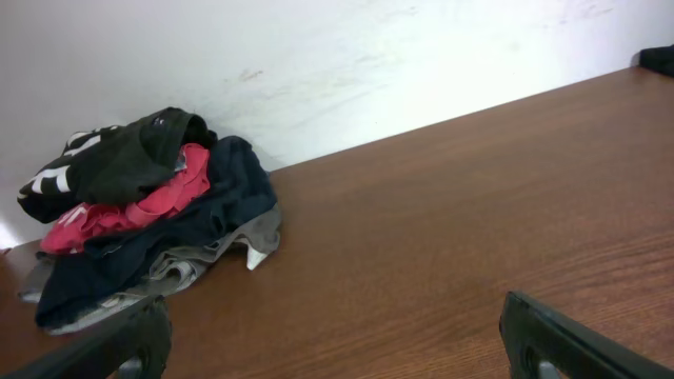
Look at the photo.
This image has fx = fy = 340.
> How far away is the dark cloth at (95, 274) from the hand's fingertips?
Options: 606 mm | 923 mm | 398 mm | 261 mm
398 mm
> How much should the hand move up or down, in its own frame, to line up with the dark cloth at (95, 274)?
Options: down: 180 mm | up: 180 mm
down: 180 mm
